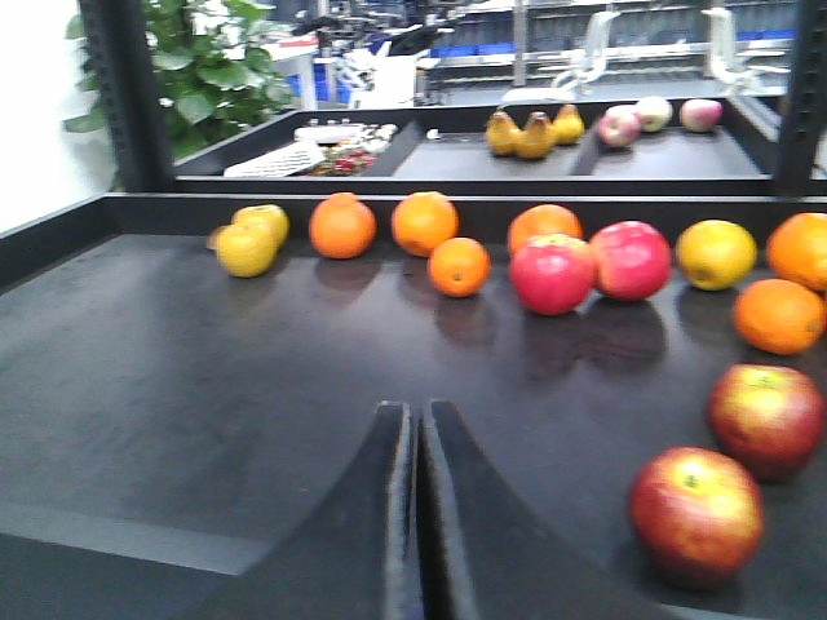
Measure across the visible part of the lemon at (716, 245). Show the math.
True span ≈ 8.3 cm
Endpoints: (716, 220), (716, 289)
Span in pixels = 289 - 220 = 69 px
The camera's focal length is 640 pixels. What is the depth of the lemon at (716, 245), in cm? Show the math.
Depth = focal length * true span / span in pixels = 640 * 8.3 / 69 = 77.0 cm
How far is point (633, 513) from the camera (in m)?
0.394
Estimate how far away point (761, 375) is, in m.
0.467
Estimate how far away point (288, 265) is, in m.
0.895
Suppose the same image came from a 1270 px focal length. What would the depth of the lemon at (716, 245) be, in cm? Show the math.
Depth = focal length * true span / span in pixels = 1270 * 8.3 / 69 = 152.8 cm
